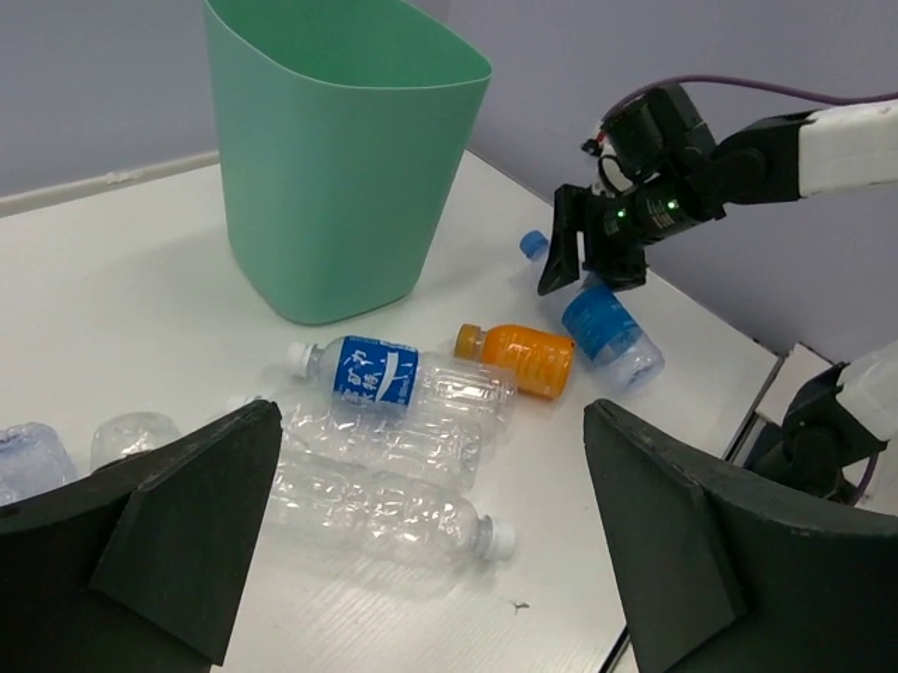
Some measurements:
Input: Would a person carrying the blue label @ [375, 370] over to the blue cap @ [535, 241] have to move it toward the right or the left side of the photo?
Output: right
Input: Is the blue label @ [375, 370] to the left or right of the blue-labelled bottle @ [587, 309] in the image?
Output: left
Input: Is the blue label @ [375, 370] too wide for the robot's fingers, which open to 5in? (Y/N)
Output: N
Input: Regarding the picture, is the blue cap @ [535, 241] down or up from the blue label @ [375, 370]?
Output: up
